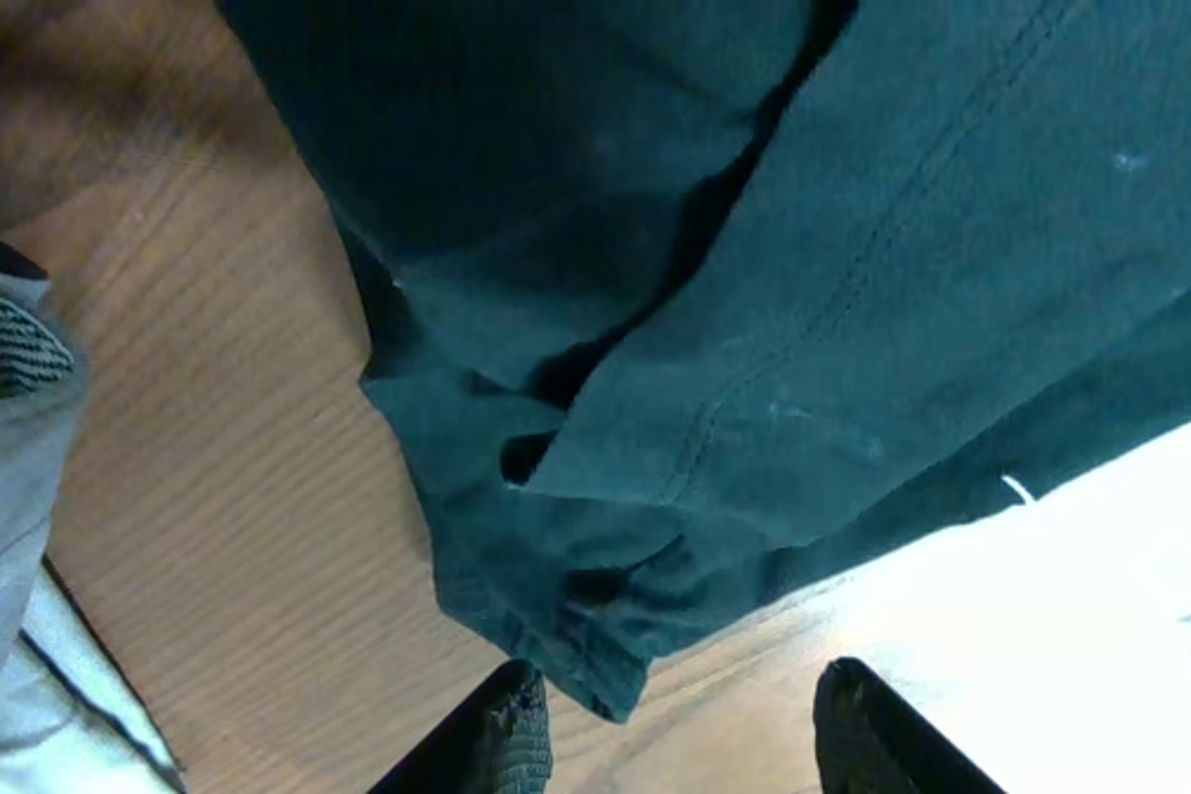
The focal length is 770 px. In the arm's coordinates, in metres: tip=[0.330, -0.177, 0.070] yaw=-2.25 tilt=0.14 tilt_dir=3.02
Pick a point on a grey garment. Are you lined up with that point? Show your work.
Grey garment: at (3, 365)
Where the gripper would land: (657, 442)
Gap right in the picture ≈ -0.082 m
Gap up in the picture ≈ 0.034 m
Picture right, in the arm's axes = (cos(yaw), sin(yaw)) = (cos(-2.25), sin(-2.25)) = (-0.628, -0.778)
Picture up, in the arm's axes = (-sin(yaw), cos(yaw)) = (0.778, -0.628)
Move = gap right * picture right + gap up * picture up = -0.082 * (-0.628, -0.778) + 0.034 * (0.778, -0.628) = (0.078, 0.042) m
Target = tip + move = (0.330, -0.177) + (0.078, 0.042) = (0.408, -0.135) m
Distance to move = sqrt(0.078^2 + 0.042^2) = 0.089 m
Lined up (within 0.02 m)? 0.089 >= 0.02, so no
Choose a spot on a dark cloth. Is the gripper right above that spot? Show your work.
Dark cloth: at (816, 261)
Where the gripper would land: (657, 442)
Gap right in the picture ≈ 0.026 m
Gap up in the picture ≈ 0.035 m
Picture right, in the arm's axes = (cos(yaw), sin(yaw)) = (cos(-2.25), sin(-2.25)) = (-0.628, -0.778)
Picture up, in the arm's axes = (-sin(yaw), cos(yaw)) = (0.778, -0.628)
Move = gap right * picture right + gap up * picture up = 0.026 * (-0.628, -0.778) + 0.035 * (0.778, -0.628) = (0.011, -0.042) m
Target = tip + move = (0.330, -0.177) + (0.011, -0.042) = (0.341, -0.219) m
Distance to move = sqrt(0.011^2 + (-0.042)^2) = 0.043 m
Lined up (within 0.02 m)? 0.043 >= 0.02, so no
